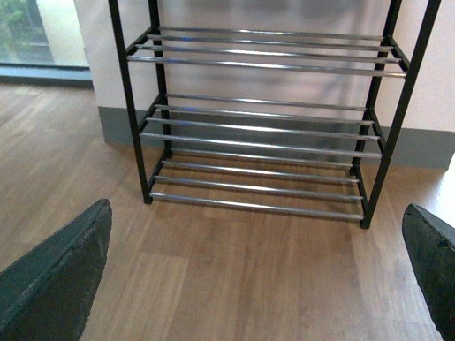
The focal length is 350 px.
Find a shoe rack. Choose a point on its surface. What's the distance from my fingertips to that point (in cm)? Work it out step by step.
Where the fingertips would meet: at (256, 212), depth ≈ 10.0 cm
Shoe rack: at (323, 185), depth ≈ 85.7 cm
Forward = object depth − fingertip depth = 85.7 − 10.0 = 75.7 cm
Right of the fingertips ≈ 22.3 cm
Down from the fingertips ≈ 10.6 cm
Distance = √(forward² + right² + down²) = √(75.7² + 22.3² + 10.6²) = 79.6 cm
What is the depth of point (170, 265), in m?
0.674
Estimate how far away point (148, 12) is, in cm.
81.0
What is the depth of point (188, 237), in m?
0.730
